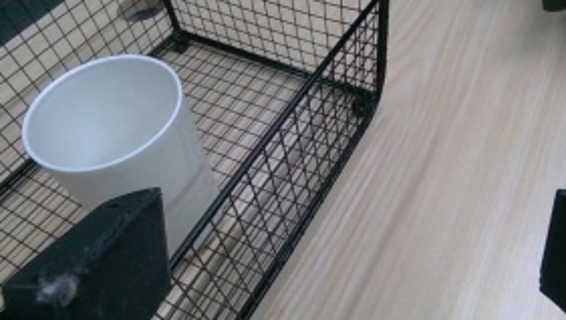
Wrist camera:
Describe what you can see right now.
A white cup stands in a black wire mesh basket on a light wood-grain surface, with dark gripper fingers showing at the left and right edges.
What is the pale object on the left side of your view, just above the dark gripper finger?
It is a plain white cup.
What is the distance between the spot at pixel (238, 57) and the cup near (117, 143), measured point to point in centimeters?
approx 16.2 centimeters
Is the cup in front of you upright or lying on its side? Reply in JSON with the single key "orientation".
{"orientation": "upright"}
